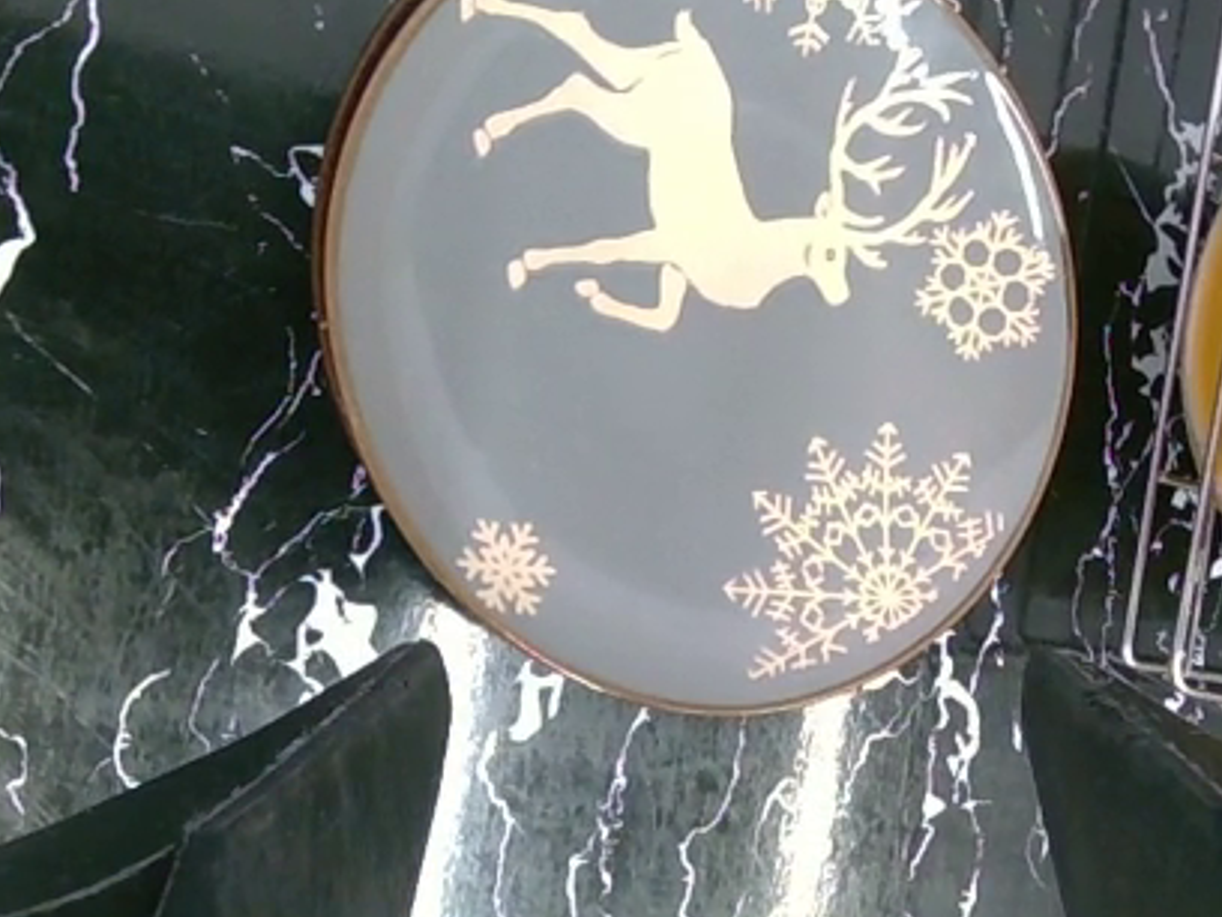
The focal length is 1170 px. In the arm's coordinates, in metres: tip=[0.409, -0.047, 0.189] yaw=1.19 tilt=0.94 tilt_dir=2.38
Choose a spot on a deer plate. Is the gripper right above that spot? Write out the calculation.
Deer plate: at (705, 283)
Where the gripper would land: (474, 597)
Offset right in the picture ≈ 0.065 m
Offset up in the picture ≈ 0.083 m
Picture right, in the arm's axes = (cos(yaw), sin(yaw)) = (cos(1.19), sin(1.19)) = (0.372, 0.928)
Picture up, in the arm's axes = (-sin(yaw), cos(yaw)) = (-0.928, 0.372)
Move = offset right × picture right + offset up × picture up = 0.065 × (0.372, 0.928) + 0.083 × (-0.928, 0.372) = (-0.053, 0.091) m
Target = tip + move = (0.409, -0.047) + (-0.053, 0.091) = (0.356, 0.044) m
Length of the move = √((-0.053)² + 0.091²) = 0.105 m
Lined up (within 0.02 m)? 0.105 ≥ 0.02, so no
